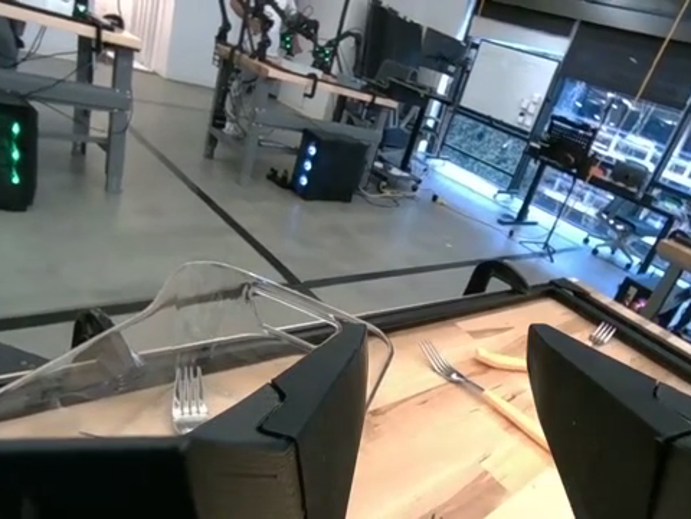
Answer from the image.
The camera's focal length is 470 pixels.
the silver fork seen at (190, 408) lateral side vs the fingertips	left
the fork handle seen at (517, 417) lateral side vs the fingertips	right
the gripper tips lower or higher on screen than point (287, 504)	higher
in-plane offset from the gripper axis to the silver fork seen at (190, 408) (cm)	left 16.9, down 16.1
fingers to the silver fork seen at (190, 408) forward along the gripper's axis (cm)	18.8
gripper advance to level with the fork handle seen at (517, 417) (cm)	29.8
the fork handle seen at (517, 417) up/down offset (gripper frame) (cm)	down 25.4
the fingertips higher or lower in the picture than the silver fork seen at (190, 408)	higher
